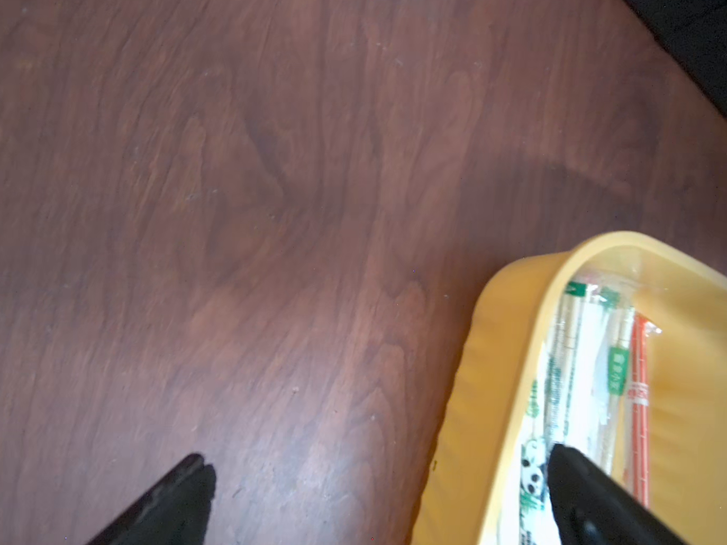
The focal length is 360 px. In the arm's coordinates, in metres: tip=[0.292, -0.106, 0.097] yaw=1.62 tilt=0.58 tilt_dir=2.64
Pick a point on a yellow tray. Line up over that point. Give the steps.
Yellow tray: pixel (715, 370)
Going straight down, the gripper lands at: (332, 366)
Error right in the picture: about 0.217 m
Error up in the picture: about -0.013 m
Picture right, in the arm's axes = (cos(yaw), sin(yaw)) = (cos(1.62), sin(1.62)) = (-0.049, 0.999)
Picture up, in the arm's axes = (-sin(yaw), cos(yaw)) = (-0.999, -0.049)
Move = error right * picture right + error up * picture up = 0.217 * (-0.049, 0.999) + (-0.013) * (-0.999, -0.049) = (0.002, 0.217) m
Goal = tip + move = (0.292, -0.106) + (0.002, 0.217) = (0.294, 0.111) m
Length of the move = sqrt(0.002^2 + 0.217^2) = 0.217 m
Lined up before the move (within 0.02 m)? 0.217 >= 0.02, so no
